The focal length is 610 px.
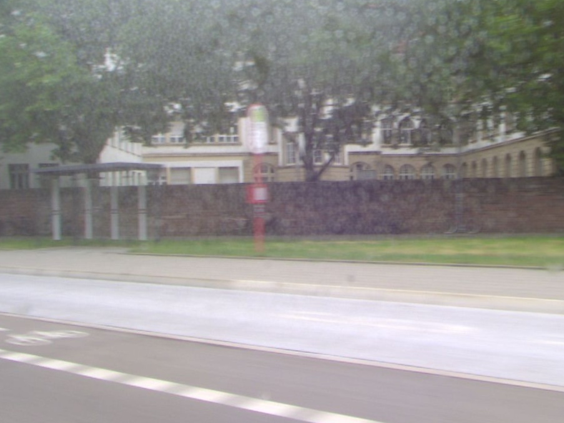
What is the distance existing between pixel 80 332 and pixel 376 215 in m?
19.5

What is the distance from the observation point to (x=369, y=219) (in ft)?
87.4

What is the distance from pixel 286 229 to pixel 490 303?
1897cm

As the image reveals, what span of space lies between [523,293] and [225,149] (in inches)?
2033

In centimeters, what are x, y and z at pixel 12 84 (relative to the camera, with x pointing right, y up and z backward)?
(-953, 434, -2273)

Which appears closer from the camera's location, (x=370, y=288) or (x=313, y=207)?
(x=370, y=288)

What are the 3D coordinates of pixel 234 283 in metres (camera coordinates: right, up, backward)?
(-0.86, -1.30, -11.51)

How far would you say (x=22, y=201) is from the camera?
30856 mm

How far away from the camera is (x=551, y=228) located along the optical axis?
83.4ft

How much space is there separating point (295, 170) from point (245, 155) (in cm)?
579

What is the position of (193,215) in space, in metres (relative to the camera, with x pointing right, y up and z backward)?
(-3.94, -0.21, -28.36)

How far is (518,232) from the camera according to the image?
25.6m

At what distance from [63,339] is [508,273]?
7.39 meters

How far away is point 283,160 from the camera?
57.2 metres

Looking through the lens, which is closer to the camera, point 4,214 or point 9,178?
point 4,214

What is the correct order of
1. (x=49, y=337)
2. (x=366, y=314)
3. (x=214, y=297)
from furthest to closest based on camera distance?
(x=214, y=297) → (x=366, y=314) → (x=49, y=337)

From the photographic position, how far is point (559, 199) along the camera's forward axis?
25.3 m

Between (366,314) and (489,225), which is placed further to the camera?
(489,225)

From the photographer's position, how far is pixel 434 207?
2610 centimetres

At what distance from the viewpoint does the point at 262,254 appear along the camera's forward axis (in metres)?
14.9

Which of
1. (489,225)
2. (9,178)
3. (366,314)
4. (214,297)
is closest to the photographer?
(366,314)

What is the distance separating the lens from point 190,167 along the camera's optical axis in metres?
59.2

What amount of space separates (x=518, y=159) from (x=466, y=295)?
42856 millimetres
